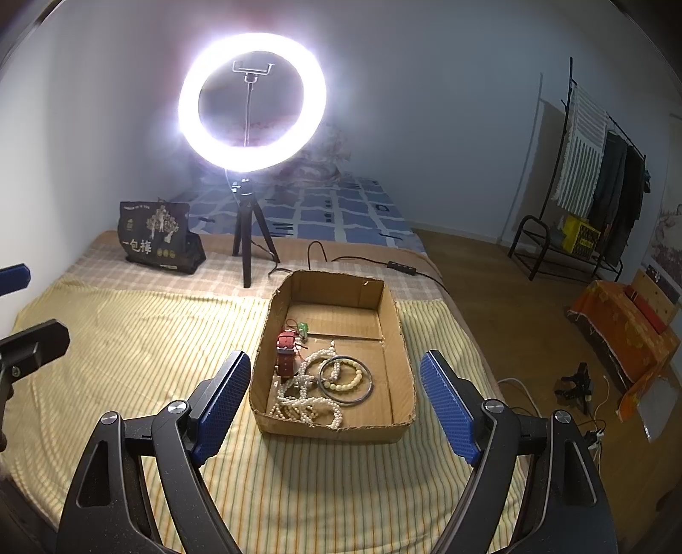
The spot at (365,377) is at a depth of 341 millimeters.
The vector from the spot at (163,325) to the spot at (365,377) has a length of 333 millimeters.
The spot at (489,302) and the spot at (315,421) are 1210 millimeters apart.
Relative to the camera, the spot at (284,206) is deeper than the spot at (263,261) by 368 millimeters.
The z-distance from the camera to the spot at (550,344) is 931 millimeters.
